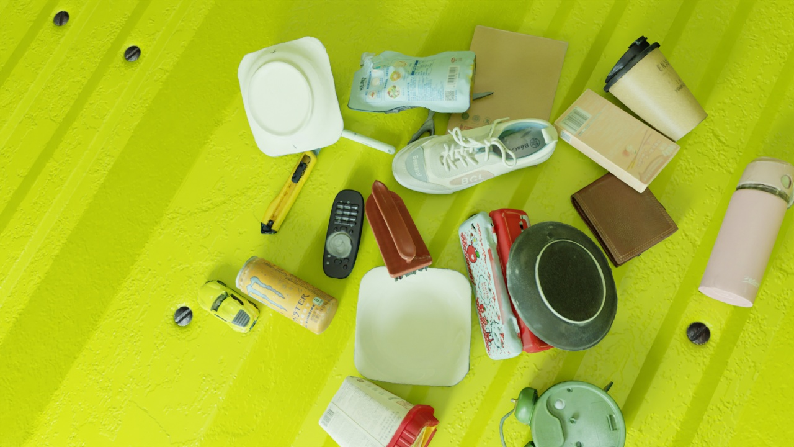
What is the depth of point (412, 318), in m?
0.792
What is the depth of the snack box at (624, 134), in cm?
81.6
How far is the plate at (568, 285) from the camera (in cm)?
75.7
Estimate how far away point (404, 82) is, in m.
0.855
